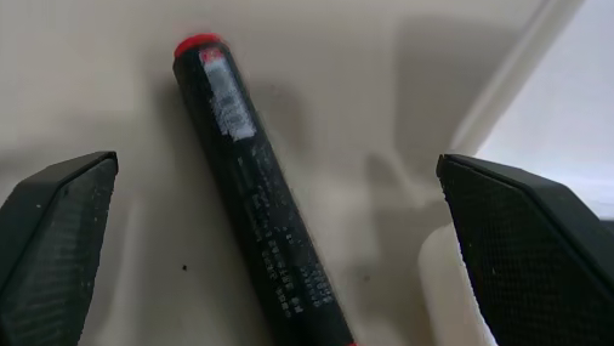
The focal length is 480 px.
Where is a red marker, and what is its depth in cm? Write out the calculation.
Location: (263, 240)
Endpoints: (240, 249), (304, 222)
Apparent span = sqrt((304 - 240)^2 + (249 - 222)^2) = 69 px
True span ≈ 1.6 cm
Depth = focal length * true span / apparent span = 480 * 1.6 / 69 = 11.1 cm
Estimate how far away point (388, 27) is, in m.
0.161
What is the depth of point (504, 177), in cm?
8.0
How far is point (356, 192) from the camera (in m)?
0.131
